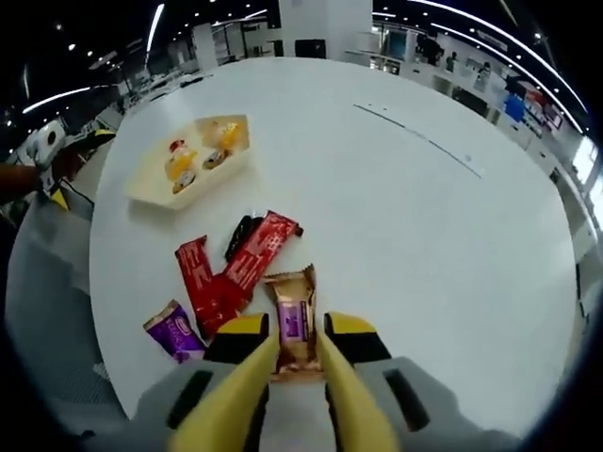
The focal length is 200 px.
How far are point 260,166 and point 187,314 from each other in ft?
0.625

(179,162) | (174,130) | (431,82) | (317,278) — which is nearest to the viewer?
(317,278)

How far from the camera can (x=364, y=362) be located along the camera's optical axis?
0.060m

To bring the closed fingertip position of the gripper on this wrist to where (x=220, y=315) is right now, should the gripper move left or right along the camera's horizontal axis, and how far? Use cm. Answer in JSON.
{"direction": "left", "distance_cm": 6.9}

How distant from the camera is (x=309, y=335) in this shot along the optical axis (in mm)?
112

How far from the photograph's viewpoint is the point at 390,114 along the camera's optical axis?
0.332 m

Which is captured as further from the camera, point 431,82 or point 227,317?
point 431,82

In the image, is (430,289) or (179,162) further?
(179,162)

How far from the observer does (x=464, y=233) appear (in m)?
0.167

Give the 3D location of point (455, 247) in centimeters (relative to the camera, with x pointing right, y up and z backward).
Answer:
(16.4, -2.0, -15.9)

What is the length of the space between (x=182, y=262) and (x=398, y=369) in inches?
6.94

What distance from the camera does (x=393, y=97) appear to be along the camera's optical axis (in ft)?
1.346

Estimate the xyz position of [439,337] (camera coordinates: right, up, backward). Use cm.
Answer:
(11.6, -9.0, -11.4)

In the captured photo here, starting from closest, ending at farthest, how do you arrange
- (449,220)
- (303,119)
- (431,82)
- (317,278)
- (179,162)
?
(317,278) < (449,220) < (179,162) < (303,119) < (431,82)

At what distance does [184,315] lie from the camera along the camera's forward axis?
0.134 m

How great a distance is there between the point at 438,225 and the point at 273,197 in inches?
7.21

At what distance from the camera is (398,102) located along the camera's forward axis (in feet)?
1.273

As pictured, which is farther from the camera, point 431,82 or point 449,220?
point 431,82

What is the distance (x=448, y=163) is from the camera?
0.239 m

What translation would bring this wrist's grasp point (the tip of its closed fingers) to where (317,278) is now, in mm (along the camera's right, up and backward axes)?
(3, 15, -28)

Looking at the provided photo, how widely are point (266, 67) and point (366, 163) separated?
0.939 metres

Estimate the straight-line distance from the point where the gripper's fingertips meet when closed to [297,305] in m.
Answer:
0.013

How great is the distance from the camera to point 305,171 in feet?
0.755

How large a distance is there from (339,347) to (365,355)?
0.012 m

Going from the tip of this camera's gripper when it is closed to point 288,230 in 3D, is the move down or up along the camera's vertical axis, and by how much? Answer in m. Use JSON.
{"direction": "up", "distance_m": 0.054}

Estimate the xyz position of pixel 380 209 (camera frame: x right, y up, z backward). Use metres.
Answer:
(0.084, 0.019, -0.192)

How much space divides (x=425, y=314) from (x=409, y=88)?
0.738 m
